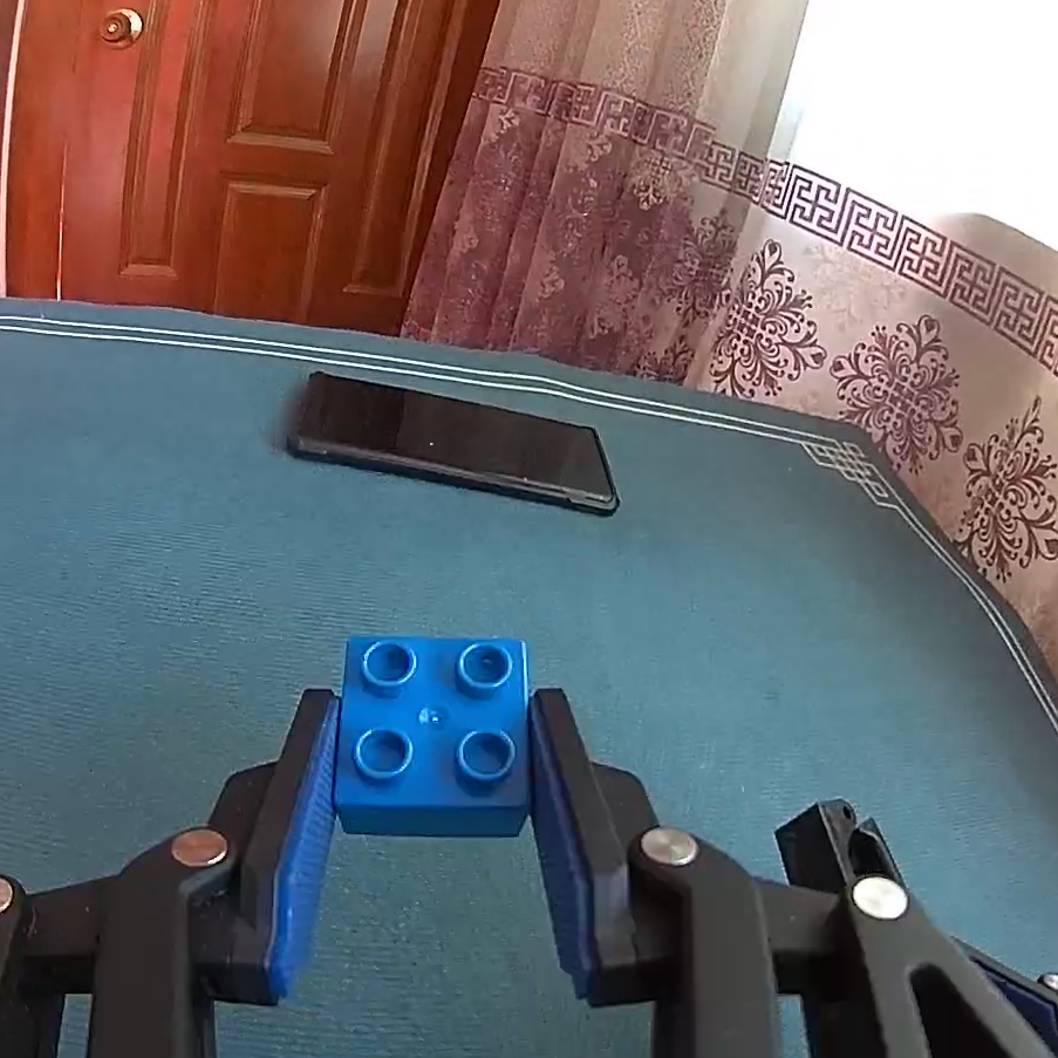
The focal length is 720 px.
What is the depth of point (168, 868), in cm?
7.2
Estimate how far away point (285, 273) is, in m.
1.202
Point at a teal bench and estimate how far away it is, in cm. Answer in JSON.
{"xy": [35, 547], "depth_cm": 24.6}
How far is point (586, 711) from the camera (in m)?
0.244
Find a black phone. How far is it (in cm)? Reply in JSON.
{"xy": [455, 442], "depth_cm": 35.6}
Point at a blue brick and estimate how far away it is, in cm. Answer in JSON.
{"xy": [434, 741], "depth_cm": 10.9}
